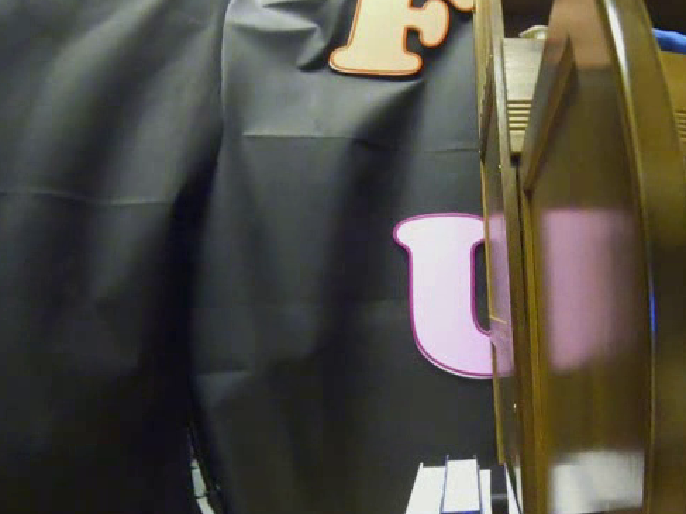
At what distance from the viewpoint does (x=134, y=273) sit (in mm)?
465

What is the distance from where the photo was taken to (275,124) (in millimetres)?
679

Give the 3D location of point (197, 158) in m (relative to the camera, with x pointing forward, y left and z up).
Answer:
(0.579, 0.203, 0.152)

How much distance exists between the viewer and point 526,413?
0.308m

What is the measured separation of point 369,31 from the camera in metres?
0.757

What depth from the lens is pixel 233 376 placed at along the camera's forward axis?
58.5cm

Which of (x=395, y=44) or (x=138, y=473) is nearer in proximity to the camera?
(x=138, y=473)

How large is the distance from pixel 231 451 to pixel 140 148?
45.2 cm

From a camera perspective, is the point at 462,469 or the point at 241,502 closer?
the point at 462,469

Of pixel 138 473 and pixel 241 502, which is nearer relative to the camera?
pixel 138 473

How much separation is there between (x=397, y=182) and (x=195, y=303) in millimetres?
381

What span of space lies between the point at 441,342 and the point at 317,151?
1.293 ft

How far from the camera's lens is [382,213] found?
72.0 cm

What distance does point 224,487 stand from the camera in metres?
0.550

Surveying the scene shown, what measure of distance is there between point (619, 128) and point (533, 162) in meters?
0.171

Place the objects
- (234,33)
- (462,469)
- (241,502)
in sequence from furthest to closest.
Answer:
1. (234,33)
2. (241,502)
3. (462,469)

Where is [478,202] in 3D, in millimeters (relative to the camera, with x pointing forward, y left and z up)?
(698, -211, 104)

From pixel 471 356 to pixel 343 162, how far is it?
1.323 feet

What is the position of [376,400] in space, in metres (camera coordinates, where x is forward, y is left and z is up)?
(0.683, -0.046, -0.256)

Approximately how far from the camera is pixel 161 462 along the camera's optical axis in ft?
1.569

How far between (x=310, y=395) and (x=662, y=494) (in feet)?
1.891

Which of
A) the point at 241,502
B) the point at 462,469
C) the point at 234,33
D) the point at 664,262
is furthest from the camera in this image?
the point at 234,33

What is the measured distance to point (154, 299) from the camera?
0.493 m
